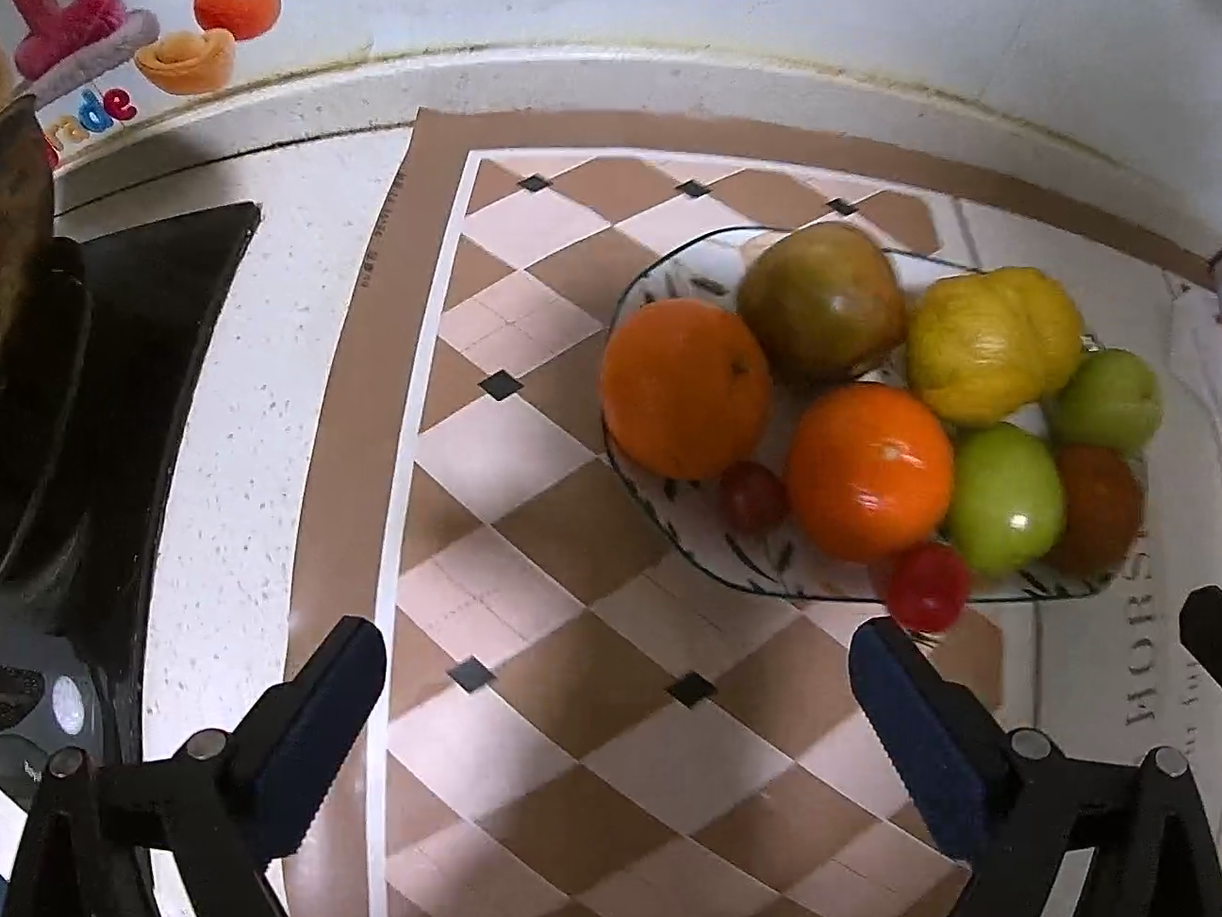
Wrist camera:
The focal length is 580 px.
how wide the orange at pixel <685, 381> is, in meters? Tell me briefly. Somewhere near 0.06 m.
